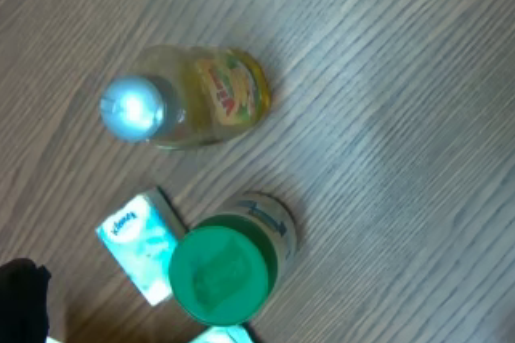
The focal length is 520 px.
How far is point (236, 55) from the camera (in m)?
0.371
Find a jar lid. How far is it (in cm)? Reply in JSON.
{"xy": [220, 279], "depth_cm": 32.4}
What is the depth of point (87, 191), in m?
0.427
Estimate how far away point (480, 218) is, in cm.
37.7
